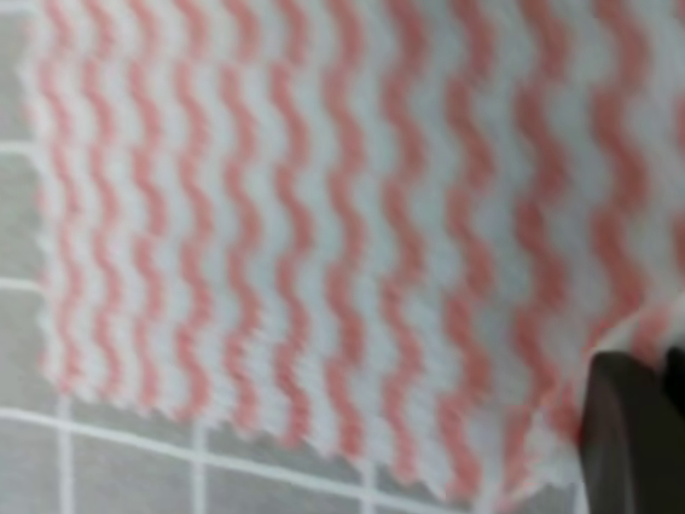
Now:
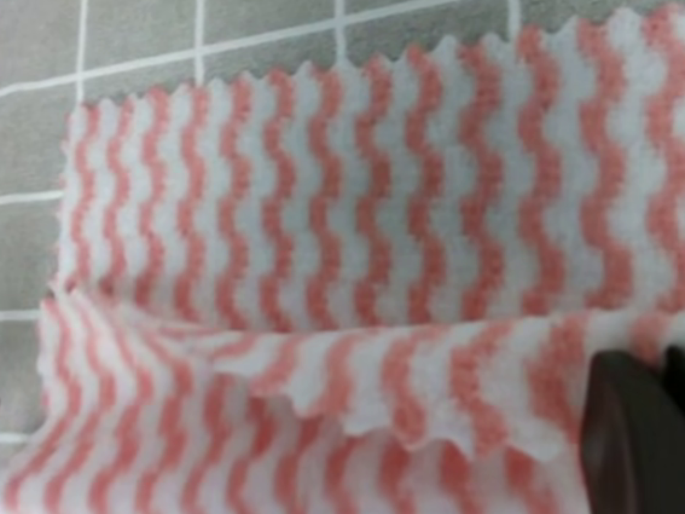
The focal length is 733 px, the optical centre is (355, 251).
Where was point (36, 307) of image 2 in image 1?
out of view
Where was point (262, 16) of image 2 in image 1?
out of view
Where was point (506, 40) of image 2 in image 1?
out of view
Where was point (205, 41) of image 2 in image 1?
out of view
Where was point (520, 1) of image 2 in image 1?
out of view
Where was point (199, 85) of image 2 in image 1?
out of view
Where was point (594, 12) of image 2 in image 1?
out of view
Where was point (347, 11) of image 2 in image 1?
out of view
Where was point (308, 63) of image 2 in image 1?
out of view
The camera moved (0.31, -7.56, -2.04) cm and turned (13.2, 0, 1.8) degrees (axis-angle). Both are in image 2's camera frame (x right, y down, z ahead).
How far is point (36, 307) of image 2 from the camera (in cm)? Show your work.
Match in image 1: out of view, so can't triangulate
Depth ~ 24.0 cm
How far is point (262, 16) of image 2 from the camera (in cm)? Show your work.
Match in image 1: out of view, so can't triangulate
Depth ~ 21.6 cm
